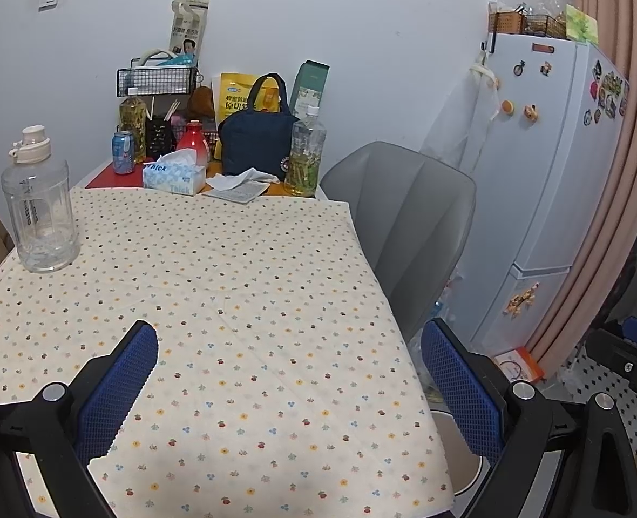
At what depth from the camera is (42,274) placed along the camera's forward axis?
1.327 feet

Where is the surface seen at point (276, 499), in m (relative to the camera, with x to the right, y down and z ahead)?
(-0.032, 0.228, 0.250)

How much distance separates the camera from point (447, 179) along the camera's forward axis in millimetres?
832

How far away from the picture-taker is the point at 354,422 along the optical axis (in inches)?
13.55

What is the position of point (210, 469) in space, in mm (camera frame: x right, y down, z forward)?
(-97, 206, 261)

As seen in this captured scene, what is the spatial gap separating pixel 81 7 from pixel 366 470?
1.498 metres

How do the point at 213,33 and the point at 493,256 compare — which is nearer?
the point at 213,33

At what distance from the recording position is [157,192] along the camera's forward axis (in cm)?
71.2

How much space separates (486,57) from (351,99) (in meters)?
0.644

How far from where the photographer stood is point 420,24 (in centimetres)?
102.2

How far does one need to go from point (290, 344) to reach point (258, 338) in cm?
4.3

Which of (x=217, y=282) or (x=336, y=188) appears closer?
(x=217, y=282)

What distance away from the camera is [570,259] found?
117.4 cm

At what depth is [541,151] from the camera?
0.939 meters

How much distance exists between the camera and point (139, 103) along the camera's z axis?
79.6 centimetres

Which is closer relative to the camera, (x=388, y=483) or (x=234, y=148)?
(x=388, y=483)

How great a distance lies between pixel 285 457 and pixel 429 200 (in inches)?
29.22
